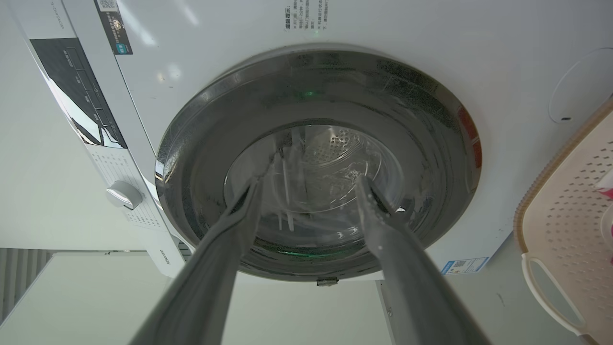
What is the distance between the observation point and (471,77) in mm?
308

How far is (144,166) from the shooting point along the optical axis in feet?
1.254

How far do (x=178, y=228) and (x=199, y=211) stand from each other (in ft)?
0.191

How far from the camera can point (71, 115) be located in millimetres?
330

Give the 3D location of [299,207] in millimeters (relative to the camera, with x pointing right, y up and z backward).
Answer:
(-13, -80, -487)

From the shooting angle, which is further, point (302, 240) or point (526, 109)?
point (302, 240)

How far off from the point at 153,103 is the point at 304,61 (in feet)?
0.709

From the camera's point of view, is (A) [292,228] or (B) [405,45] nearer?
(B) [405,45]

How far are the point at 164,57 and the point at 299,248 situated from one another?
412 mm

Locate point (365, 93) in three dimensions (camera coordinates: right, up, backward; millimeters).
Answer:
(66, 83, -257)

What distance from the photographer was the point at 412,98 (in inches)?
10.25

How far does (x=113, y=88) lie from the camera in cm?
29.5

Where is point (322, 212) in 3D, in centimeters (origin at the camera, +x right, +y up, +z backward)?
(3.6, -9.4, -50.3)

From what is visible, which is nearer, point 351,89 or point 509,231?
point 351,89

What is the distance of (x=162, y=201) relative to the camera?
13.80 inches

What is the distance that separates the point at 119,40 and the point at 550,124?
62.4 centimetres

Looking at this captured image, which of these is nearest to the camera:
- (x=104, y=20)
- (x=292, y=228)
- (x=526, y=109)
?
(x=104, y=20)

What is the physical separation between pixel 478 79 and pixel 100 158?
1.963ft

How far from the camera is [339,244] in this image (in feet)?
1.666

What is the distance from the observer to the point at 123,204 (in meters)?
0.417

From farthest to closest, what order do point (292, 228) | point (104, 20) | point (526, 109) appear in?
1. point (292, 228)
2. point (526, 109)
3. point (104, 20)

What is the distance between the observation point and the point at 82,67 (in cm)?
27.8

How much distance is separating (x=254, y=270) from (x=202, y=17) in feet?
1.503
